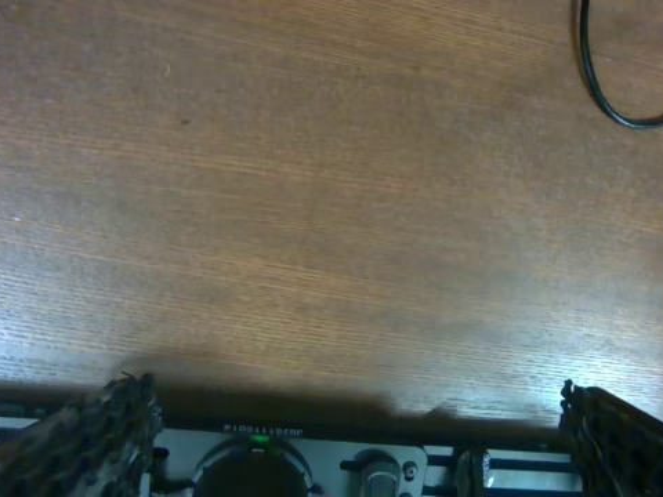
So how far away from us is point (346, 278) in this picture? Answer: Around 10.9in.
distance camera point (496, 124) Answer: It's 10.7in away.
does the camera sit more than 6in from point (148, 269) Answer: yes
Give the depth of point (69, 268) relative to the camera. Answer: I'd estimate 10.4in.
From the camera, how far is point (31, 55)? Answer: Its depth is about 9.8in.
What distance separates point (256, 349) from the camera? Answer: Depth: 11.0in.
